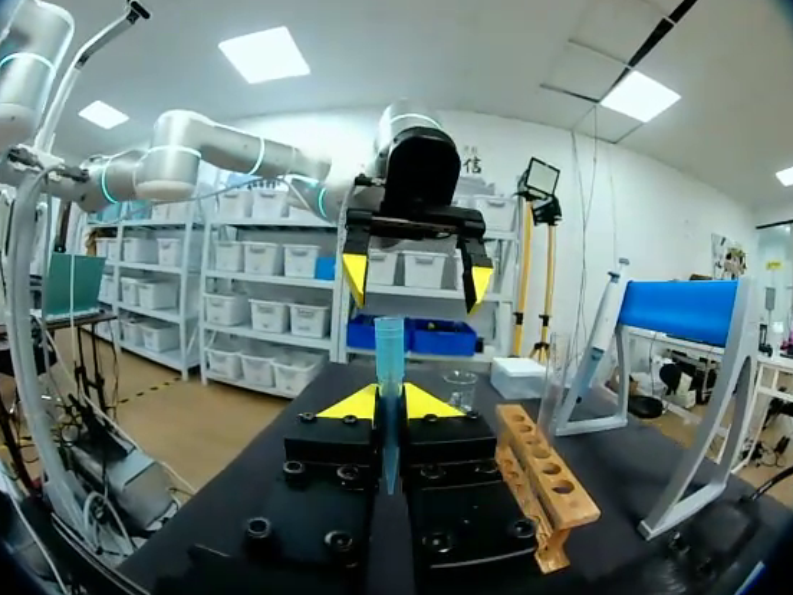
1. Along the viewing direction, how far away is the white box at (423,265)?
around 198 centimetres
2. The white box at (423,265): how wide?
around 25 centimetres
